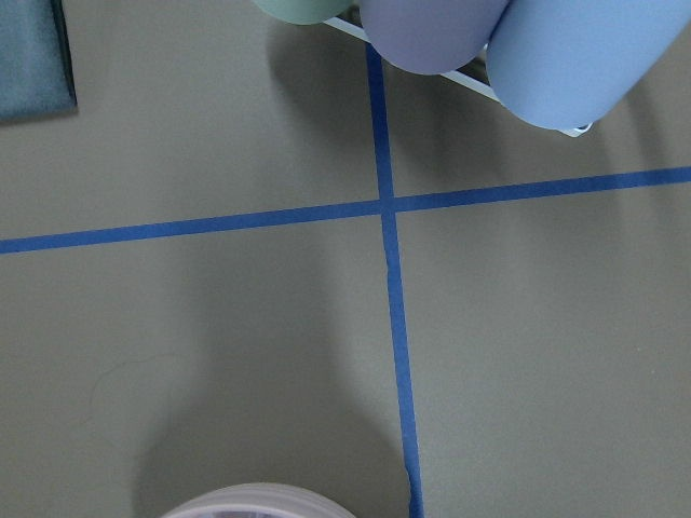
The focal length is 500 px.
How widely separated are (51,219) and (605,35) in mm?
365

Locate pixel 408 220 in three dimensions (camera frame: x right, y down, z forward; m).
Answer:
(0.042, -0.025, 0.340)

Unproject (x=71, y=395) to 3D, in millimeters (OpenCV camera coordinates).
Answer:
(-202, 101, 365)

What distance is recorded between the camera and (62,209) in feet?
1.191

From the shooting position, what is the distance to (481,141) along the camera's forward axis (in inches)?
13.15

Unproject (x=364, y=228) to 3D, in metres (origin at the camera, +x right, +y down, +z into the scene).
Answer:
(0.012, -0.020, 0.343)

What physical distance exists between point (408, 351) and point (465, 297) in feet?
0.176

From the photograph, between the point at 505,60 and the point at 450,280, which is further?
the point at 450,280

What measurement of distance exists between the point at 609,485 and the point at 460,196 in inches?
8.49

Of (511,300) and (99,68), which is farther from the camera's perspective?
(99,68)

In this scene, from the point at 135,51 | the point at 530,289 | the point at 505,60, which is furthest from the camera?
the point at 135,51

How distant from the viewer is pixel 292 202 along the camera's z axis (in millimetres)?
347

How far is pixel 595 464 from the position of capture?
13.03 inches

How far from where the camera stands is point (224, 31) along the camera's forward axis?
1.146ft

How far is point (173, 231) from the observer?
35.5cm

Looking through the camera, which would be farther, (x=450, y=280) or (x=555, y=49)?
(x=450, y=280)

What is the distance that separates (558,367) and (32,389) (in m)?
0.376

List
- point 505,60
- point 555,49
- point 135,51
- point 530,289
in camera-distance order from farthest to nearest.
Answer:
point 135,51
point 530,289
point 505,60
point 555,49

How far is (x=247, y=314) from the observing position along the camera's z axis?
13.85 inches

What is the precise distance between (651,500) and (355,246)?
258mm

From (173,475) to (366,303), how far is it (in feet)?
0.613

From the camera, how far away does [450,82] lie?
0.335m

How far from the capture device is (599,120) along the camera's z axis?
0.326 metres
